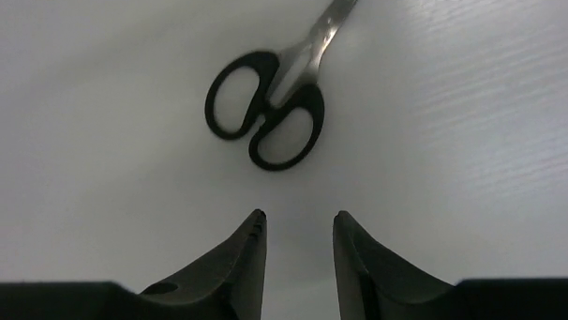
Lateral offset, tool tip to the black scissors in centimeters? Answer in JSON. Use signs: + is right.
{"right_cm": -1.3}

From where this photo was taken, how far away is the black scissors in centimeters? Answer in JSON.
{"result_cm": 17.7}

